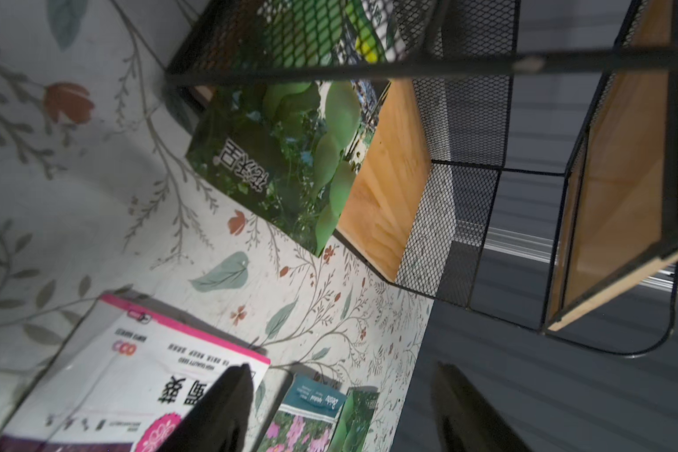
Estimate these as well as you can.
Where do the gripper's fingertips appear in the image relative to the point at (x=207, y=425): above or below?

above

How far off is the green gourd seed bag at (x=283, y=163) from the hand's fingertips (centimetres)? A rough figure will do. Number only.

9

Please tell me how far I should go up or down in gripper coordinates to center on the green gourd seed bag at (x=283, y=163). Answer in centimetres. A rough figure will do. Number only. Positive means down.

-4

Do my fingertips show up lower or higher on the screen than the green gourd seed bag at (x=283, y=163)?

lower

